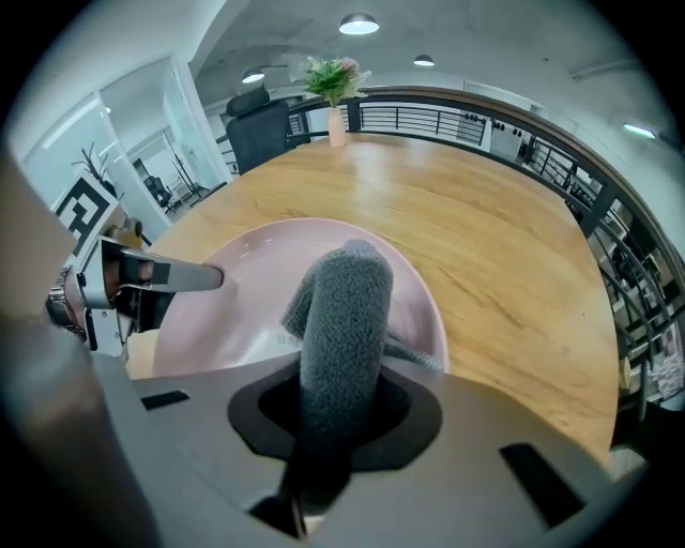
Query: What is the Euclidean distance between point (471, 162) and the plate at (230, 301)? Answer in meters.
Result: 0.657
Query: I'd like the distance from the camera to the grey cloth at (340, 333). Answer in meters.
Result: 0.065
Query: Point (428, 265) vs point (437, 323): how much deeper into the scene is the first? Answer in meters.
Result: 0.069
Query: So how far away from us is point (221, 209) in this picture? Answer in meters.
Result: 0.312
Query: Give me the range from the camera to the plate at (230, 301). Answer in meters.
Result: 0.155
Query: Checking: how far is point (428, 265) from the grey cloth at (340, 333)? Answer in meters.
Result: 0.138
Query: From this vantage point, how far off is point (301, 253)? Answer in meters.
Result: 0.176
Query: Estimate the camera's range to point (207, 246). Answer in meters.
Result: 0.232
